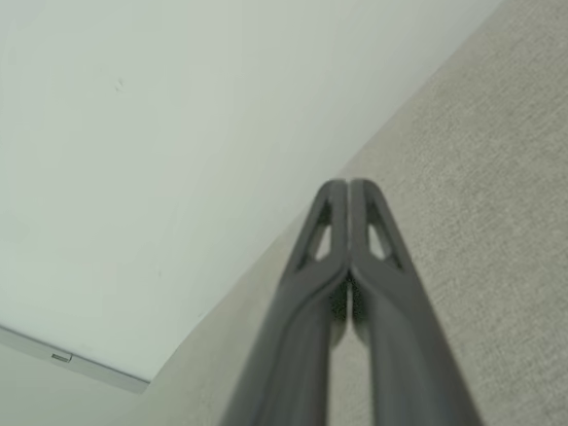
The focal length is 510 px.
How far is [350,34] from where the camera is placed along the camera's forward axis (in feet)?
1.944

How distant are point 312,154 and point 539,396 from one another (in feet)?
1.810

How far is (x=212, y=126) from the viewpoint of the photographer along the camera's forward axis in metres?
0.700

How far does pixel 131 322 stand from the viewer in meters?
1.009

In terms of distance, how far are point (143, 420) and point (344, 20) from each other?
55.8 centimetres

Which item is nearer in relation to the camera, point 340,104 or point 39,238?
point 340,104

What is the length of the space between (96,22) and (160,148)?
0.189 meters

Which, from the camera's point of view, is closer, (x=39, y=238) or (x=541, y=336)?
(x=541, y=336)

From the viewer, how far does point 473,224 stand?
0.259m

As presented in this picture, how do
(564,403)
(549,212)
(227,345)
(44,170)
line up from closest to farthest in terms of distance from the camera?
(564,403), (549,212), (227,345), (44,170)

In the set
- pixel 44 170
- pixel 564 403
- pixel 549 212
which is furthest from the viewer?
pixel 44 170

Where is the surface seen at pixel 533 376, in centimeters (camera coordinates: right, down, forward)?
(9.7, 6.4, 19.1)

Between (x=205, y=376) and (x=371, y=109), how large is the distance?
14.92 inches

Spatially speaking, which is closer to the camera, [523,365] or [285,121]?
[523,365]

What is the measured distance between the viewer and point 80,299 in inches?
38.59

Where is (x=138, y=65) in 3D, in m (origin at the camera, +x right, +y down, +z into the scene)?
(-0.187, -0.192, 0.655)

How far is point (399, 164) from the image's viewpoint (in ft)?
1.235

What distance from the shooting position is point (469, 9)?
1.816ft

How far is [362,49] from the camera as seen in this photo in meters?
0.603

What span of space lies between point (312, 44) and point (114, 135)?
1.031 feet

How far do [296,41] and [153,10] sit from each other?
175mm

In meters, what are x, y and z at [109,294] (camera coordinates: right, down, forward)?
(-0.311, 0.144, 0.961)

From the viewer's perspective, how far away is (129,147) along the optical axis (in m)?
0.742
